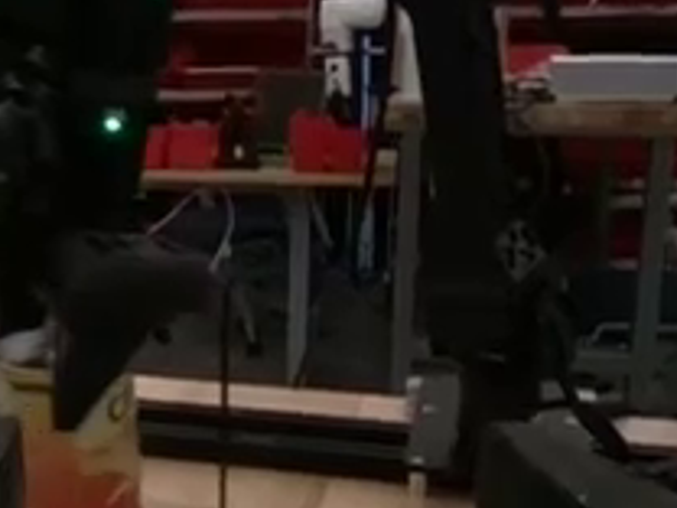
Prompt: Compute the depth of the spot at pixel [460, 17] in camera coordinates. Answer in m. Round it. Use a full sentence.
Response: The depth of the spot at pixel [460, 17] is 0.64 metres.

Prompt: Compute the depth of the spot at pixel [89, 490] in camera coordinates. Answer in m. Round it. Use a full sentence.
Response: The depth of the spot at pixel [89, 490] is 0.49 metres.

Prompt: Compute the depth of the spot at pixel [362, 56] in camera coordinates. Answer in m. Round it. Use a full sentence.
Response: The depth of the spot at pixel [362, 56] is 2.75 metres.

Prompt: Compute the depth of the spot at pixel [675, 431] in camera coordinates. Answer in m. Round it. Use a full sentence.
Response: The depth of the spot at pixel [675, 431] is 0.82 metres.

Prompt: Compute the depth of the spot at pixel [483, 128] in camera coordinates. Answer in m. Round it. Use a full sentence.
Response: The depth of the spot at pixel [483, 128] is 0.67 metres.

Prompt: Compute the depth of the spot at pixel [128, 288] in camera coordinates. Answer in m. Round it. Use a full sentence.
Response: The depth of the spot at pixel [128, 288] is 0.41 metres.

